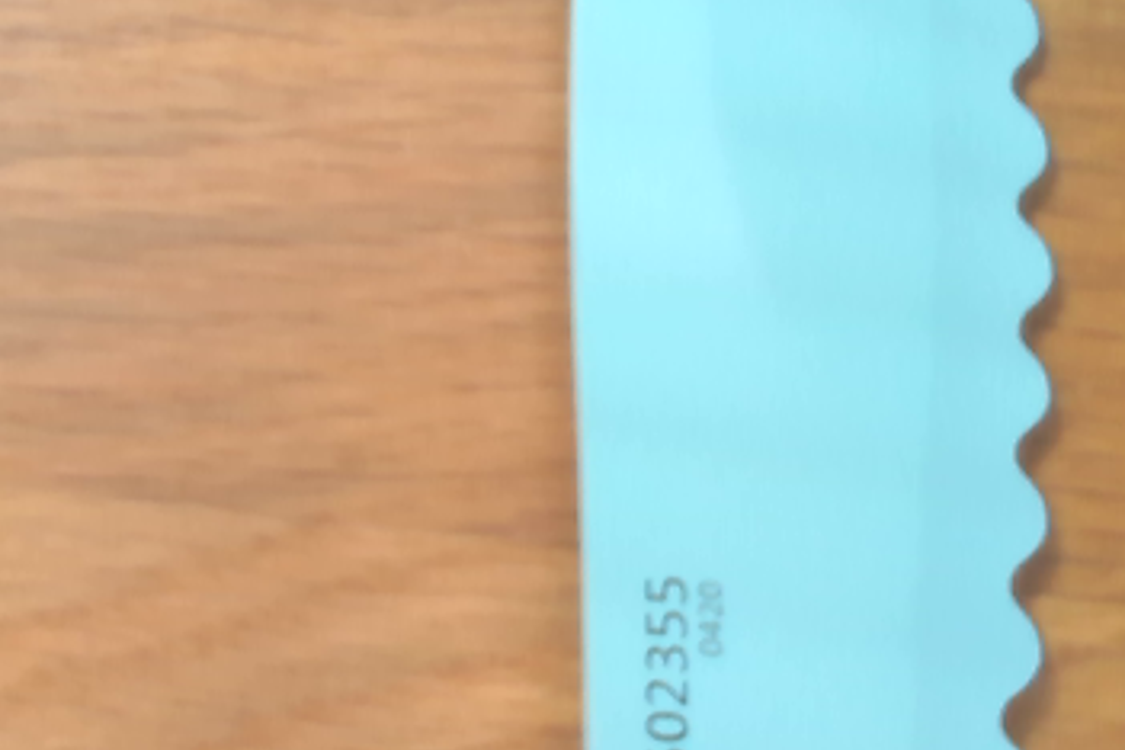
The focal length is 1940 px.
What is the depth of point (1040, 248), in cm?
15.4
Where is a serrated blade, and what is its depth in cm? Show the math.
Location: (812, 264)
Endpoints: (582, 413), (1034, 422)
Span in the image = sqrt((1034 - 582)^2 + (422 - 413)^2) = 452 px
Physical span: about 3.5 cm
Depth = focal length * physical span / span in the image = 1940 * 3.5 / 452 = 15.0 cm
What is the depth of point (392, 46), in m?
0.156
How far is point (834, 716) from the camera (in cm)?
14.6
